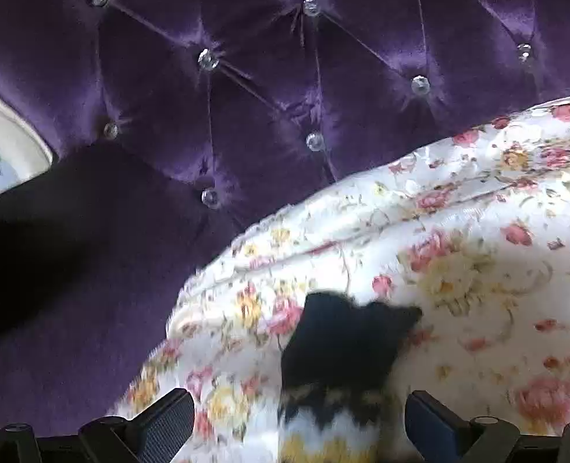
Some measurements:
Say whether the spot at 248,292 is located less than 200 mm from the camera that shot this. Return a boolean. False
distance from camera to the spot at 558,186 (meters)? About 0.200 m
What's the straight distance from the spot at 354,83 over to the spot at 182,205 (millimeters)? About 181 mm
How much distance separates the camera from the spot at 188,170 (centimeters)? About 37.3 cm
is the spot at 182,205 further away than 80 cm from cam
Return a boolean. False
